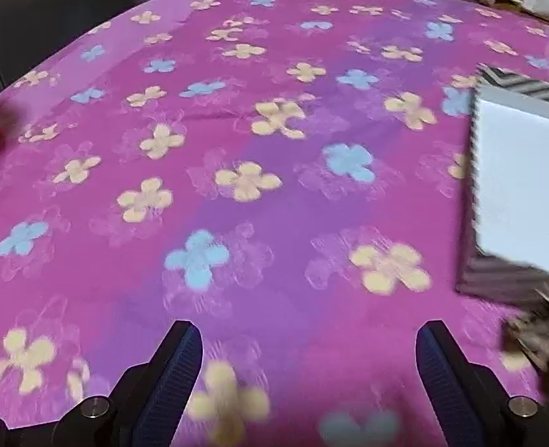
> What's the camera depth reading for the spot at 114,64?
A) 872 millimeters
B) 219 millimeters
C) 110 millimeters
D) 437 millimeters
D
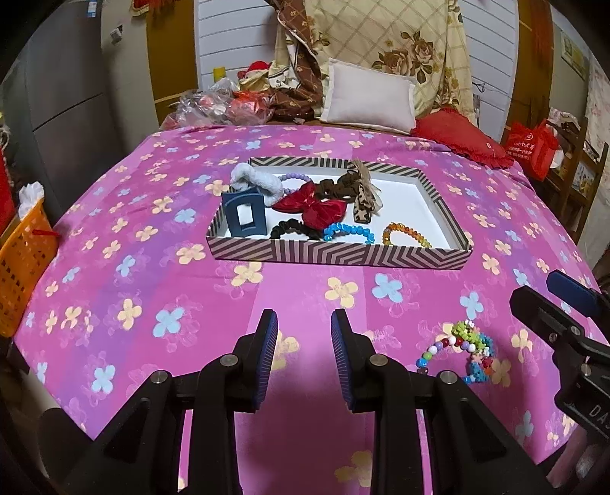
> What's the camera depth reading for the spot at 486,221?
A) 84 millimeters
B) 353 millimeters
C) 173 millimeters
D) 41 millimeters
B
